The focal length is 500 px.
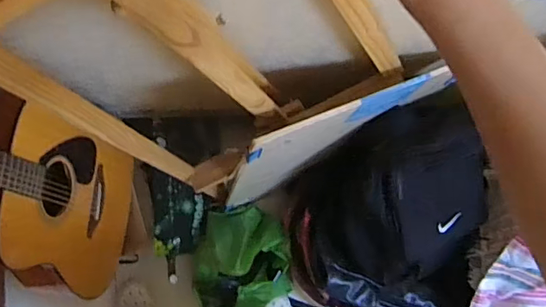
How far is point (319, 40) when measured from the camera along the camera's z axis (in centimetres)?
88.2

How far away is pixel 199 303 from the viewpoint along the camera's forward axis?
125.1 centimetres

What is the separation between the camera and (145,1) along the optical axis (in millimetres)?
496

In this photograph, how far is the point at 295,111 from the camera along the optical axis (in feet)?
3.281

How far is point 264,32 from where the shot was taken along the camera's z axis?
81.8 cm

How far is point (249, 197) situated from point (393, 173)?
0.398m

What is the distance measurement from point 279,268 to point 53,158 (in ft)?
2.080

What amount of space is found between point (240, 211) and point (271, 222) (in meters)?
0.120

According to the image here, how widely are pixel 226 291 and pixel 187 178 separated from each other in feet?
1.154

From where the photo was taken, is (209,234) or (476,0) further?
(209,234)

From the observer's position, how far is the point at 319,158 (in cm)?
121.0

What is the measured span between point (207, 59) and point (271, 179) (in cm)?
64.7

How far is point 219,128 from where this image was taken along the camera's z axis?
1355 millimetres

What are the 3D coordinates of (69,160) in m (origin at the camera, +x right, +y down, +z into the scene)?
(-0.385, 0.015, 0.901)

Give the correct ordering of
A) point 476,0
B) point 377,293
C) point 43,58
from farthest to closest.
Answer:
point 377,293, point 43,58, point 476,0

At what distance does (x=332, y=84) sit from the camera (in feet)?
3.243

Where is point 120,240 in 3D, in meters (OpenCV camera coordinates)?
(-0.379, 0.215, 1.176)

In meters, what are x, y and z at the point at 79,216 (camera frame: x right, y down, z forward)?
(-0.400, 0.132, 0.980)

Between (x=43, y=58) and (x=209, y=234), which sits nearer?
(x=43, y=58)

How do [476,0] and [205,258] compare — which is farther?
[205,258]

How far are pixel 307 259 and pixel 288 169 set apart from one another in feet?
0.750

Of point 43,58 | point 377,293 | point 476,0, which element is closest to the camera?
point 476,0

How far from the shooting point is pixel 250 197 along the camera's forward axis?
1.271 metres
